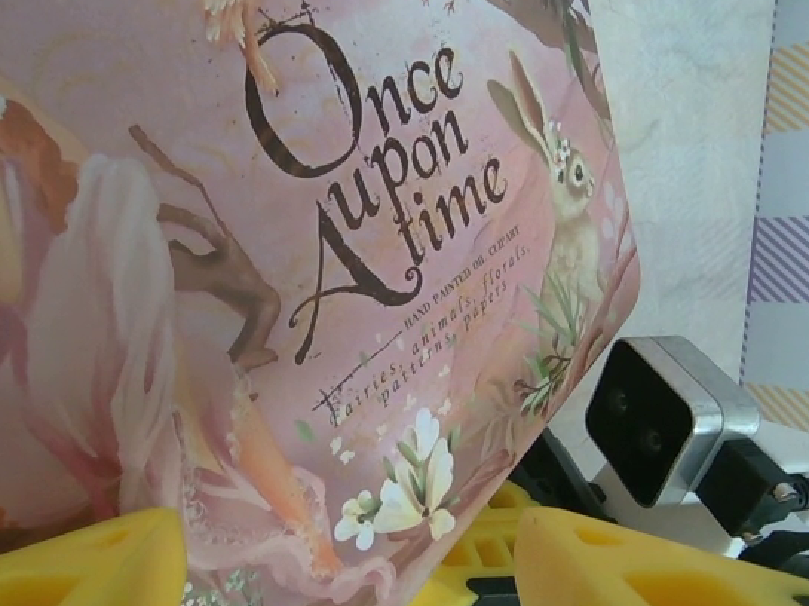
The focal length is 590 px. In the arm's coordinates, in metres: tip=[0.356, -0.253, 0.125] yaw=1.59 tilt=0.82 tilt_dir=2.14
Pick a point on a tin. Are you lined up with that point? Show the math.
Tin: pixel (324, 257)
Spot straight below the gripper: (277, 505)
Offset right in the picture ~ 0.010 m
Offset up in the picture ~ 0.045 m
Picture right, in the arm's axes = (cos(yaw), sin(yaw)) = (cos(1.59), sin(1.59)) = (-0.019, 1.000)
Picture up, in the arm's axes = (-sin(yaw), cos(yaw)) = (-1.000, -0.019)
Move = offset right * picture right + offset up * picture up = 0.010 * (-0.019, 1.000) + 0.045 * (-1.000, -0.019) = (-0.045, 0.009) m
Target = tip + move = (0.356, -0.253) + (-0.045, 0.009) = (0.311, -0.244) m
Distance to move = sqrt((-0.045)**2 + 0.009**2) = 0.046 m
Lined up (within 0.02 m)? 0.046 >= 0.02, so no
